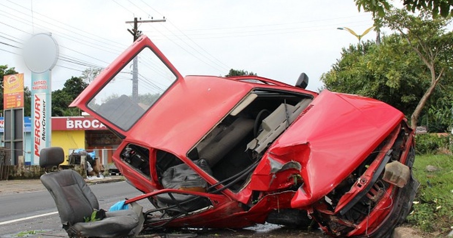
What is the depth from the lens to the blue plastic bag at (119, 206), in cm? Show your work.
Edge pixels: (108, 209), (128, 207)
Actual span across the line of sight ~ 25.6 cm
Apparent span = sqrt((128 - 108)**2 + (209 - 207)**2) = 20 px
Focal length ~ 480 px
Depth = focal length * actual span / apparent span = 480 * 25.6 / 20 = 614.4 cm
